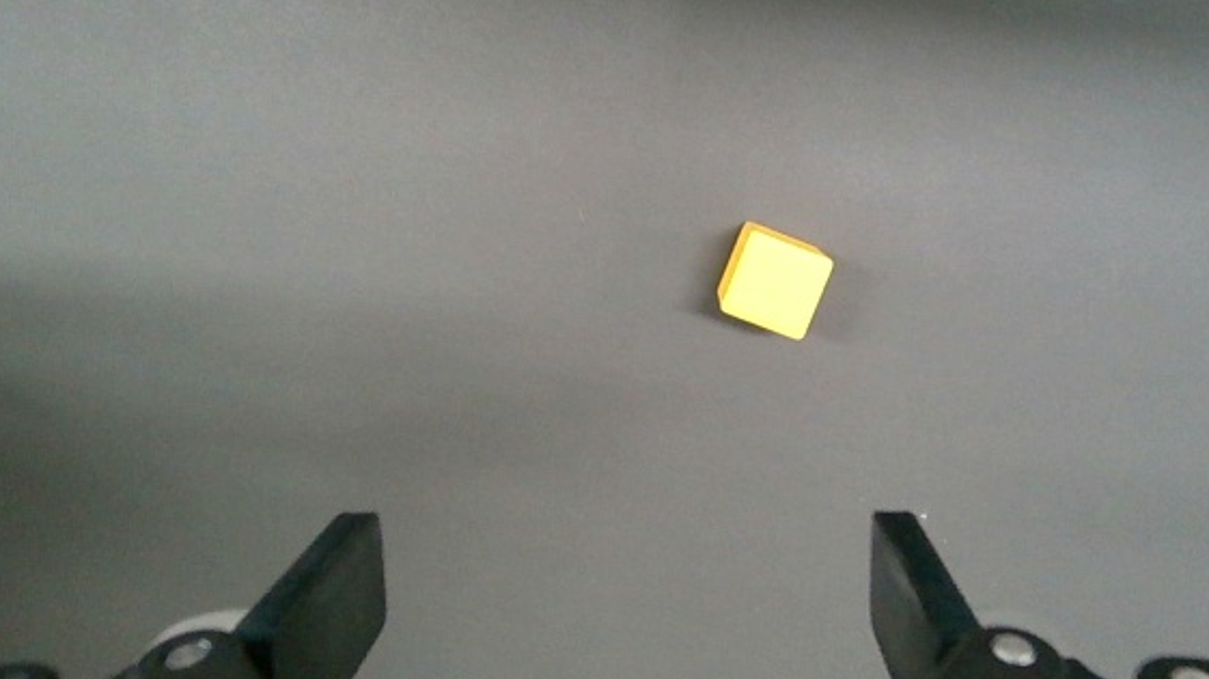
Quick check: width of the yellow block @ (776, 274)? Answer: Maybe 5.4 centimeters.
